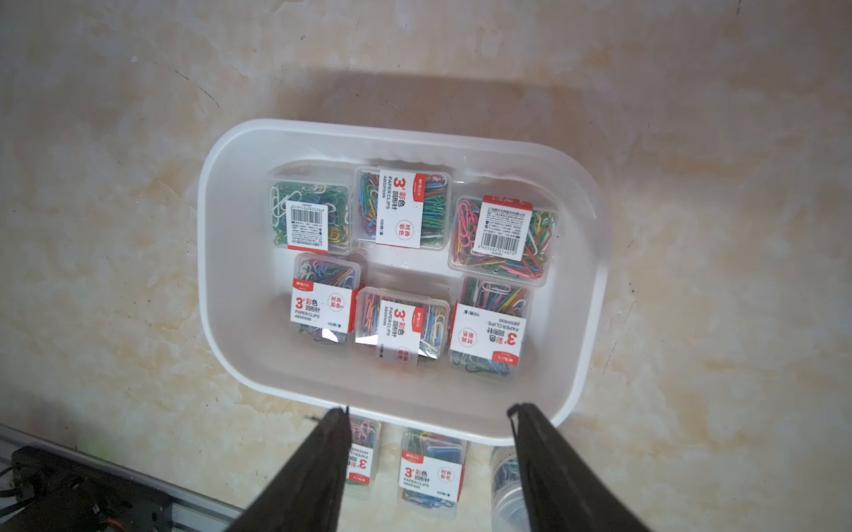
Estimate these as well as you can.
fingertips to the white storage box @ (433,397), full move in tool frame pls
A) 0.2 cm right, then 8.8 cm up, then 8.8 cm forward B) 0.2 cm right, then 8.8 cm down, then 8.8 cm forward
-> B) 0.2 cm right, then 8.8 cm down, then 8.8 cm forward
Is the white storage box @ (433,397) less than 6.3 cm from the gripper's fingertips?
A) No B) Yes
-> A) No
